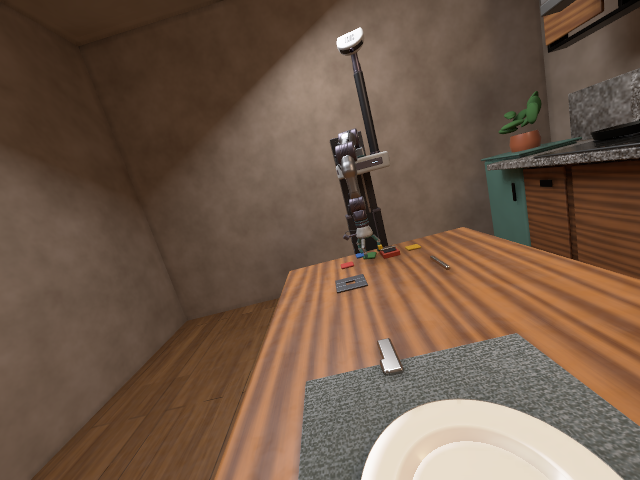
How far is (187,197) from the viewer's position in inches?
114.38

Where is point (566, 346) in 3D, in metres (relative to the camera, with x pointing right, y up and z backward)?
(0.440, -0.190, -0.481)

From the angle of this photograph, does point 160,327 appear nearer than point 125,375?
No

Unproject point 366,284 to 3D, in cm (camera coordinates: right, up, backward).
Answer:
(16.5, -15.8, -95.8)

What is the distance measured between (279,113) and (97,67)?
6.005ft

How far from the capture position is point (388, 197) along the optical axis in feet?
9.508

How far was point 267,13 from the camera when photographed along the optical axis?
100.54 inches

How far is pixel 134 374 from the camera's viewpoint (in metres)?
2.294

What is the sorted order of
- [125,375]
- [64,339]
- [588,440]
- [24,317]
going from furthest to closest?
1. [125,375]
2. [64,339]
3. [24,317]
4. [588,440]

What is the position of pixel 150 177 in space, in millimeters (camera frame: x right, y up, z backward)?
(-1803, 665, -2864)

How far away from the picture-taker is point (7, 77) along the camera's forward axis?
1.896 meters

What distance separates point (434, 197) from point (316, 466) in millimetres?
2905

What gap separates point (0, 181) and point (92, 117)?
119.3 cm

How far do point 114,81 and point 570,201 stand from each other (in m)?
4.002

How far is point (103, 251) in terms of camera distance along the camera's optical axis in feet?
7.569

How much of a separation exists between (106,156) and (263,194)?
5.007 ft

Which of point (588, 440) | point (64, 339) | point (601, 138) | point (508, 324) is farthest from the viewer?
point (64, 339)

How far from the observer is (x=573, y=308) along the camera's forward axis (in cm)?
57.1

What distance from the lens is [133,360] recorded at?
91.52 inches

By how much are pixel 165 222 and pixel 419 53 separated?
313.9 centimetres

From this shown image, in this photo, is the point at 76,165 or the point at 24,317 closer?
the point at 24,317

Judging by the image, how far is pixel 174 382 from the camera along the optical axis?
202.2 cm

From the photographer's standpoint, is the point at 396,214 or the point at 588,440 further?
the point at 396,214
